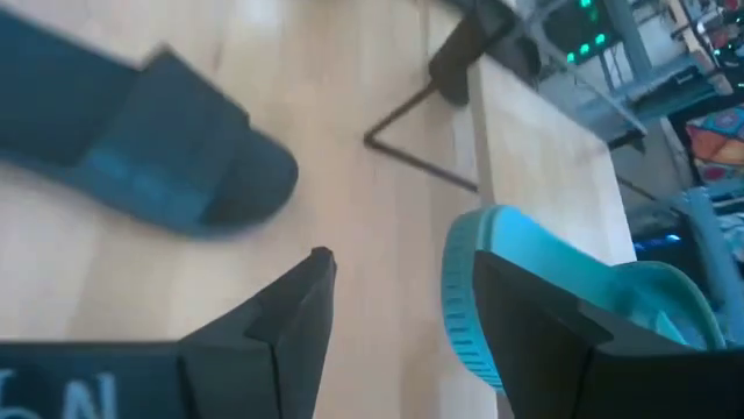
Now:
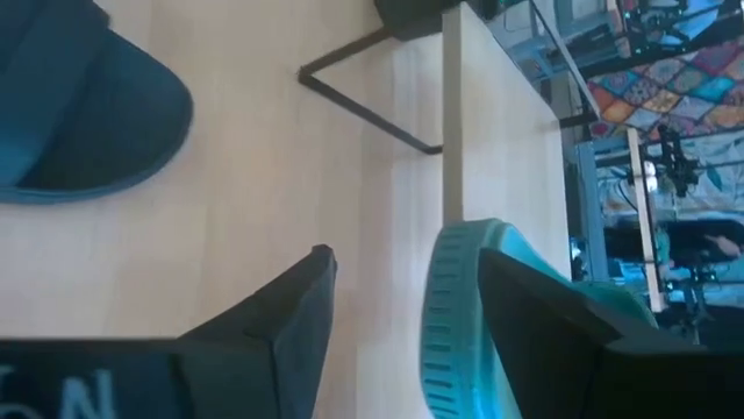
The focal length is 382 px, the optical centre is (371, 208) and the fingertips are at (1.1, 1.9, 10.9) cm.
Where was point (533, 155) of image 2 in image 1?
[579, 180]
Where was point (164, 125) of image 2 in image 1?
[279, 184]
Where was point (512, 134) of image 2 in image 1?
[552, 165]
